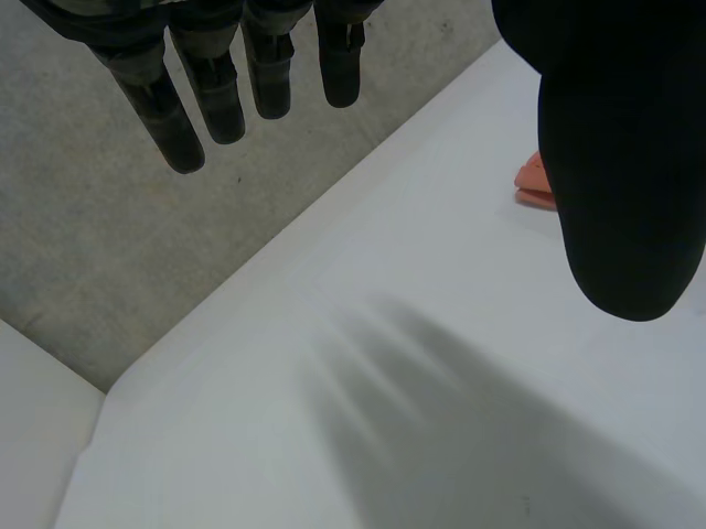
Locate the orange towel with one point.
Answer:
(535, 182)

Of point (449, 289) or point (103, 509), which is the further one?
point (103, 509)

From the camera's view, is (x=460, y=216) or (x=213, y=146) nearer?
(x=460, y=216)

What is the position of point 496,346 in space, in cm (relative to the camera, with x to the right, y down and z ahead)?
(7.4, 4.1, 22.3)

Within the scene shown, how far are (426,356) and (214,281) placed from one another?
48.8cm

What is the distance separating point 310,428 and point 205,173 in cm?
47.1

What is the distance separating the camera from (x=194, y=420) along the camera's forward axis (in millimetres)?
364

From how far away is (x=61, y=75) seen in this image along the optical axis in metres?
0.538

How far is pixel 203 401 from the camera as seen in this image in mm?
381

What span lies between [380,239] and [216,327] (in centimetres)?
23.7

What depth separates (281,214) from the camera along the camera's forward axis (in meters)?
0.679

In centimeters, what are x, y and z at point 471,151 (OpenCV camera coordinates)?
(11.8, -11.7, 43.4)

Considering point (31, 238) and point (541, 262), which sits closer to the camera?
point (541, 262)

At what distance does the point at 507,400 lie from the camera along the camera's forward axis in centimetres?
19.6

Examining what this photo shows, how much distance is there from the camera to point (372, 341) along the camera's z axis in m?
0.293

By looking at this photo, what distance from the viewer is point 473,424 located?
19.7 centimetres

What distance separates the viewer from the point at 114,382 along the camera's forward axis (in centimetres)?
64.3

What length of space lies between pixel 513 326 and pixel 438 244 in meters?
0.124
